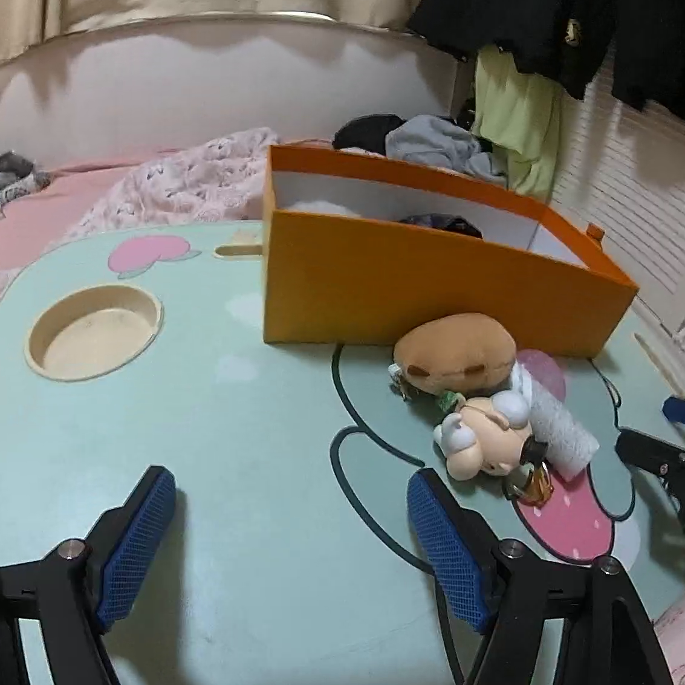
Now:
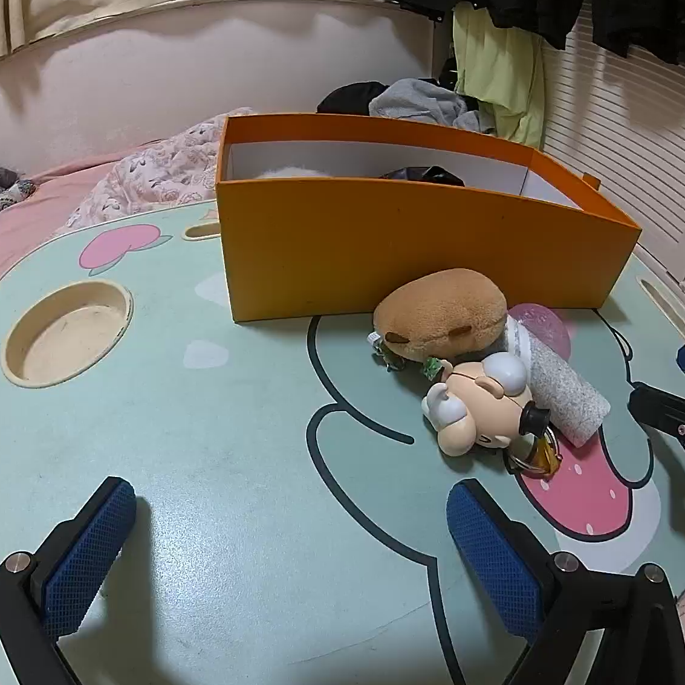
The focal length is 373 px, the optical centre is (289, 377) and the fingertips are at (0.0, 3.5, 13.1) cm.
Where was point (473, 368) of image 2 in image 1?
[483, 402]
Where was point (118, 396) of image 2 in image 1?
[147, 399]
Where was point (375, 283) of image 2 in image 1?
[397, 319]
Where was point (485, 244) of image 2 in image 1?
[498, 293]
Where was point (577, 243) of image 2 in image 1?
[579, 298]
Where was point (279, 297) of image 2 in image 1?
[309, 323]
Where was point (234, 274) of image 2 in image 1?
[271, 297]
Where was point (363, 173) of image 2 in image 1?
[393, 216]
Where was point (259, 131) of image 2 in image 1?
[298, 162]
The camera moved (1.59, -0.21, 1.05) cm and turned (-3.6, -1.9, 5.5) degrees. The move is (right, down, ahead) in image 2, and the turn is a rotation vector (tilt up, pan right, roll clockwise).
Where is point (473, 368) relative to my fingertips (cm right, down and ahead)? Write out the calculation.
Same point in image 1: (483, 402)
Lens distortion: too large to triangulate
Depth by eye ≈ 11.3 cm
Right of the camera ≈ 6.1 cm
Down from the camera ≈ -0.3 cm
Offset = (right, down, depth) − fingertips = (6.1, -0.3, 11.3) − (0.0, 3.5, 13.1) = (6.1, -3.8, -1.8) cm
Is that point where the fingertips would close? no
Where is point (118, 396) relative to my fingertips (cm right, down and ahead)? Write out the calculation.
Same point in image 1: (147, 399)
Lens distortion: too large to triangulate
Depth by eye ≈ 13.9 cm
Right of the camera ≈ -6.9 cm
Down from the camera ≈ 0.8 cm
Offset = (right, down, depth) − fingertips = (-6.9, 0.8, 13.9) − (0.0, 3.5, 13.1) = (-6.9, -2.7, 0.8) cm
Is that point where the fingertips would close? no
